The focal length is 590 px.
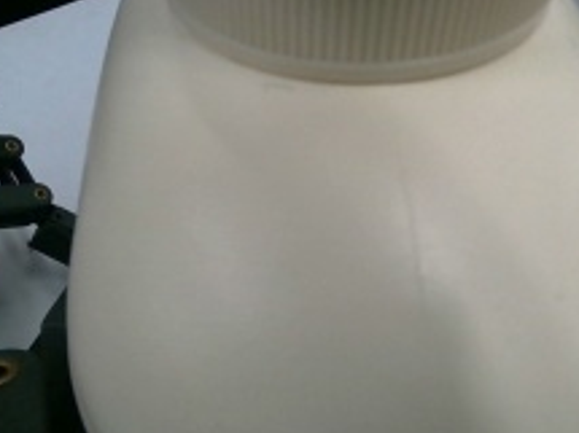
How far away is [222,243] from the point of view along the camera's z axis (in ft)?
0.20

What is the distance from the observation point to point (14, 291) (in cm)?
25.2

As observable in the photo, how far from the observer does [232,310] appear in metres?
0.06

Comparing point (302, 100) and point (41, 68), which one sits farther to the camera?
point (41, 68)

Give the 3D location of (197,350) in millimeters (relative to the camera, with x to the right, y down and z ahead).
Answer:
(-9, 14, 60)

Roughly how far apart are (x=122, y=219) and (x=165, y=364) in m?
0.02

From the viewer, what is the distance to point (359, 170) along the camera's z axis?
6.2 cm

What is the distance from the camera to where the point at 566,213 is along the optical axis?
0.06m

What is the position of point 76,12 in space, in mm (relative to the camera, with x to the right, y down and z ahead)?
(-143, -138, 391)

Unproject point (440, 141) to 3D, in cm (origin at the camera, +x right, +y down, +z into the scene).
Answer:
(1.6, -0.8, 6.4)

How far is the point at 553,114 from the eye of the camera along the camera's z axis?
69mm

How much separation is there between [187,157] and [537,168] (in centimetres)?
3.9

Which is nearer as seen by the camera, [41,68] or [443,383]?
[443,383]

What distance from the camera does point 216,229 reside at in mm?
62

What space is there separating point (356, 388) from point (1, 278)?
24.1cm

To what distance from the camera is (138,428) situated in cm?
6.3

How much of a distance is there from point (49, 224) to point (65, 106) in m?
0.13

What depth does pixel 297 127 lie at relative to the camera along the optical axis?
6.4 centimetres

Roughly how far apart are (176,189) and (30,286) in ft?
0.71
